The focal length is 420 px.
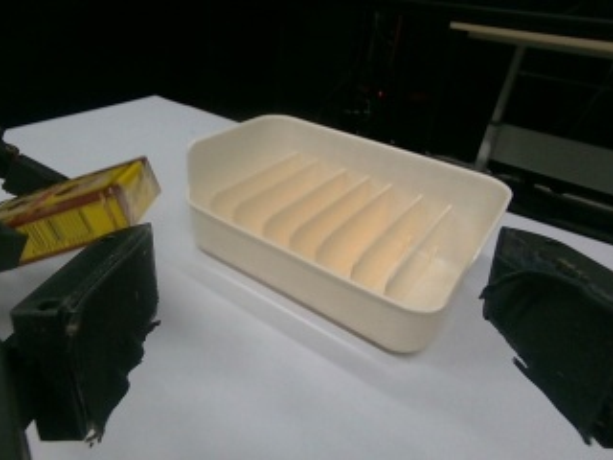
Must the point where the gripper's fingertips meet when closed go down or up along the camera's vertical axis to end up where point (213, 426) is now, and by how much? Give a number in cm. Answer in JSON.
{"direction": "down", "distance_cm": 10.5}

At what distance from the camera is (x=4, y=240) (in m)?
0.180

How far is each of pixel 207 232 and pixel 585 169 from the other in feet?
5.552

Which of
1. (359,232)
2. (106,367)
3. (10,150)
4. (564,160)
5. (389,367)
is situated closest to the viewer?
(106,367)

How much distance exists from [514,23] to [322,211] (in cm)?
96.1

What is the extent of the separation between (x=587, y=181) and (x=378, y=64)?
43.21 inches

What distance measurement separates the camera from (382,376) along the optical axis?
27.7cm

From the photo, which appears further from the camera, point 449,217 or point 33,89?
point 33,89

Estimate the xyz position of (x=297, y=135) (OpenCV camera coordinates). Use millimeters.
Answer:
(-9, -95, 416)

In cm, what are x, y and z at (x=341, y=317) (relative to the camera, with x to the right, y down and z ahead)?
(2.5, 6.2, 29.9)

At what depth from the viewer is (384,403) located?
261 mm

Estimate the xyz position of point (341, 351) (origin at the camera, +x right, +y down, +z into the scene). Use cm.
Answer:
(2.4, 8.5, 29.2)

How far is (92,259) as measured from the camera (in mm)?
73

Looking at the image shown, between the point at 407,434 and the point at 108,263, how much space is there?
0.744 feet

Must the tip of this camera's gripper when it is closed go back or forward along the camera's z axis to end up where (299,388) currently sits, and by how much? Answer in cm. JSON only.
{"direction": "forward", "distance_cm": 14.9}

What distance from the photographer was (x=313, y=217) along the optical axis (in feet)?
1.035

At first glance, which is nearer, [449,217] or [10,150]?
[10,150]

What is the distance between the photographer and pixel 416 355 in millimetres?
297

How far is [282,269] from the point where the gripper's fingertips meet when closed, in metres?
0.200

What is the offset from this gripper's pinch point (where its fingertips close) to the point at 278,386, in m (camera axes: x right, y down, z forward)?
(-0.019, 0.092, 0.149)

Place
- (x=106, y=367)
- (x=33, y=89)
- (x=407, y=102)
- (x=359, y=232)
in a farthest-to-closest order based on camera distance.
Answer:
(x=407, y=102)
(x=33, y=89)
(x=359, y=232)
(x=106, y=367)

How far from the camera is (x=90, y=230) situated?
191mm

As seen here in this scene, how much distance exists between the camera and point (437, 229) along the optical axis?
0.348 metres

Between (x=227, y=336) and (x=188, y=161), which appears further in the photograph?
(x=188, y=161)

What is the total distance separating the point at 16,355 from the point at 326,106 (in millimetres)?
1788

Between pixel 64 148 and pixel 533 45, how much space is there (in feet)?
3.709

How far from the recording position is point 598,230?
180.4 centimetres
